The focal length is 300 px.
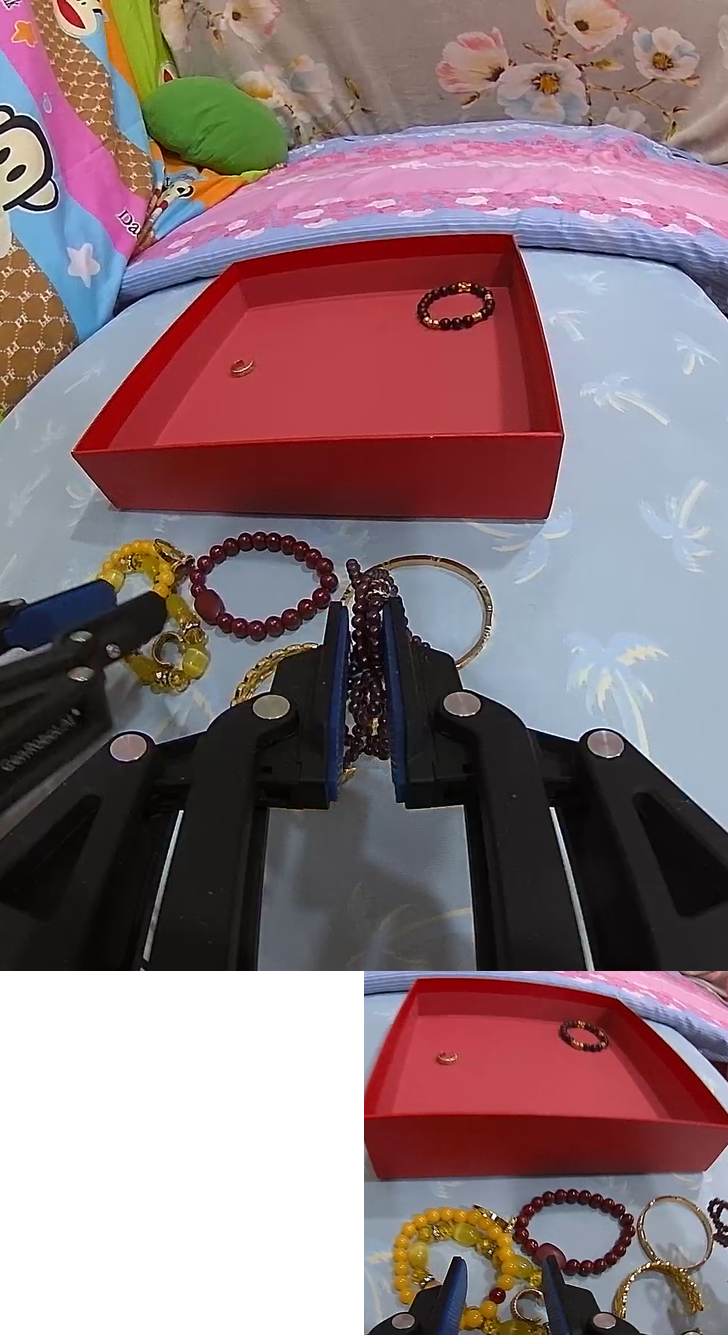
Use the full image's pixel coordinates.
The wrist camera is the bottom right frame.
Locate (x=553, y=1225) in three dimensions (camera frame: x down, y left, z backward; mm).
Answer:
(40, -5, -162)

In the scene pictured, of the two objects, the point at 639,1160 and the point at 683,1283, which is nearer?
the point at 683,1283

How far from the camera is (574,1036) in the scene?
0.327 m

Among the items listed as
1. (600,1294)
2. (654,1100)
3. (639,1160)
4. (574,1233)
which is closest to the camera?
(600,1294)

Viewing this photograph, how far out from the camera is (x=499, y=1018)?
12.61 inches

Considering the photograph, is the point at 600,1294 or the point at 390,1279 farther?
the point at 600,1294

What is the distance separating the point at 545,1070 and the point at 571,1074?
24 millimetres

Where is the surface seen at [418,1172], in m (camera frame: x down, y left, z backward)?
(0.010, 0.070, -0.154)

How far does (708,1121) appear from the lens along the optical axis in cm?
21.5

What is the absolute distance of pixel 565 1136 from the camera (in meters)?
0.157

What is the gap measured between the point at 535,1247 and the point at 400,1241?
0.068 meters

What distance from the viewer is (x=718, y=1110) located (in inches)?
8.06

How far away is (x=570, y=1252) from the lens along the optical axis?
0.153 metres

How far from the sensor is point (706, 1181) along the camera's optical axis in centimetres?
21.7

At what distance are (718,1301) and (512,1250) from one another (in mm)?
133

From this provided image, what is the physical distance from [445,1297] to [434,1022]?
0.295 meters

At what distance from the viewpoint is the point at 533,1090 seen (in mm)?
237
